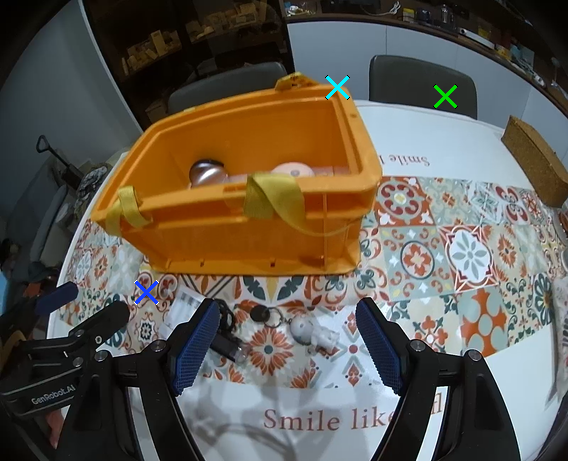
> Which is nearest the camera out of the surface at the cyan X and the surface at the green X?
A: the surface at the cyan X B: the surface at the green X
A
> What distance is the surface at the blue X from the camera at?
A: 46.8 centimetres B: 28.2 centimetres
B
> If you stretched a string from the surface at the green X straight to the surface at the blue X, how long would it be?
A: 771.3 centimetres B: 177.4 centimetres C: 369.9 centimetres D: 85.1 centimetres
D
